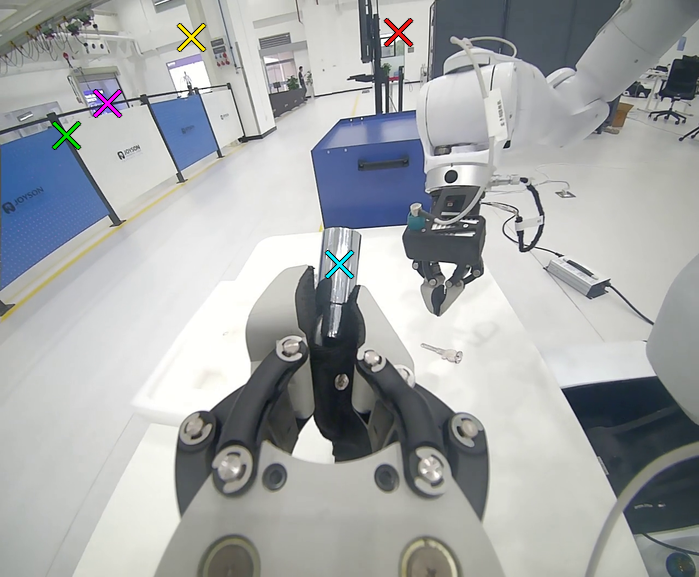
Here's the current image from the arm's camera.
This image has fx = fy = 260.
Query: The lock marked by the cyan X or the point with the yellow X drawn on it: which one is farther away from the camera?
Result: point with the yellow X drawn on it
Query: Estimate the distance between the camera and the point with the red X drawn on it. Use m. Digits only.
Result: 4.94
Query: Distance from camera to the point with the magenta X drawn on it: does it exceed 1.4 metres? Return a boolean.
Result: true
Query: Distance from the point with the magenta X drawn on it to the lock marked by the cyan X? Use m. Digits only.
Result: 4.69
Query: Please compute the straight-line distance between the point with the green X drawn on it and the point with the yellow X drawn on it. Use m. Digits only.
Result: 4.38
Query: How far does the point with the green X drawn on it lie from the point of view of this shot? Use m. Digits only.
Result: 2.47
